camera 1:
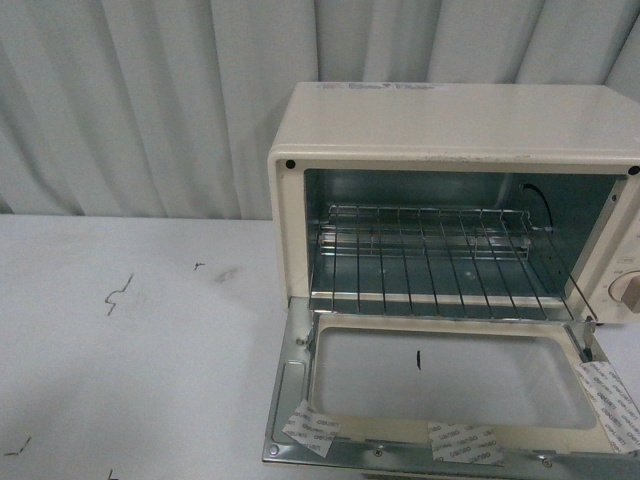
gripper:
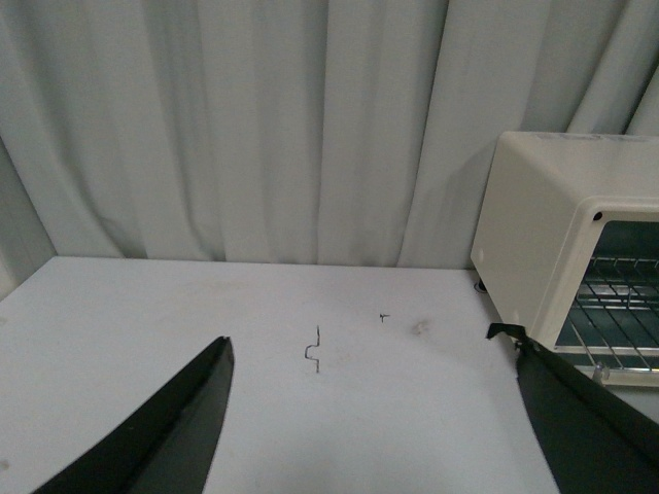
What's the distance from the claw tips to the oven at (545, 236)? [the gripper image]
roughly 317 mm

